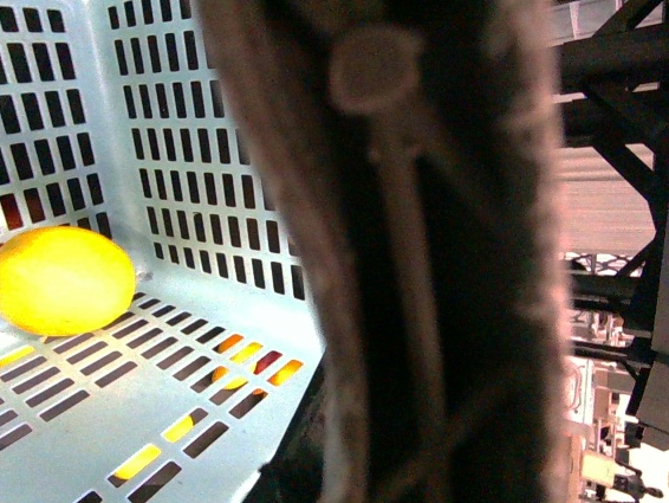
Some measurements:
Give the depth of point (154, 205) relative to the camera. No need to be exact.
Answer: 0.32 m
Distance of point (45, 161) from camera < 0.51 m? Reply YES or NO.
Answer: YES
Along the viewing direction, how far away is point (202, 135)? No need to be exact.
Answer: 0.27 m
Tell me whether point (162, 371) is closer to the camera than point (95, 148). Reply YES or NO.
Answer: YES
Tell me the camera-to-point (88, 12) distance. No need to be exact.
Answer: 0.28 m
